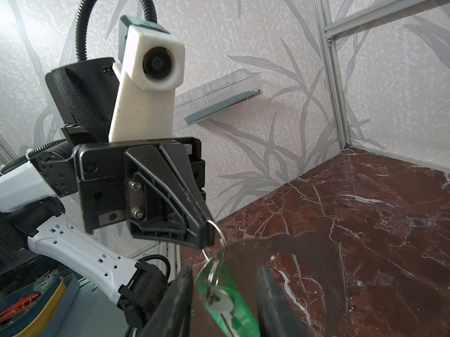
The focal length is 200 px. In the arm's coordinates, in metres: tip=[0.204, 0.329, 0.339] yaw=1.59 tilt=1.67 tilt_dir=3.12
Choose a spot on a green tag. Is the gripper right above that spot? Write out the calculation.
Green tag: at (246, 319)
Spot straight below the gripper: (241, 318)
Gap right in the image ≈ 0.001 m
Gap up in the image ≈ 0.001 m
Image right, in the arm's axes = (cos(yaw), sin(yaw)) = (cos(1.59), sin(1.59)) = (-0.019, 1.000)
Image up, in the arm's axes = (-sin(yaw), cos(yaw)) = (-1.000, -0.019)
Move = gap right × image right + gap up × image up = 0.001 × (-0.019, 1.000) + 0.001 × (-1.000, -0.019) = (-0.001, 0.001) m
Target = tip + move = (0.204, 0.329) + (-0.001, 0.001) = (0.203, 0.330) m
Distance to move = √((-0.001)² + 0.001²) = 0.001 m
Lined up (within 0.02 m)? 0.001 < 0.02, so yes
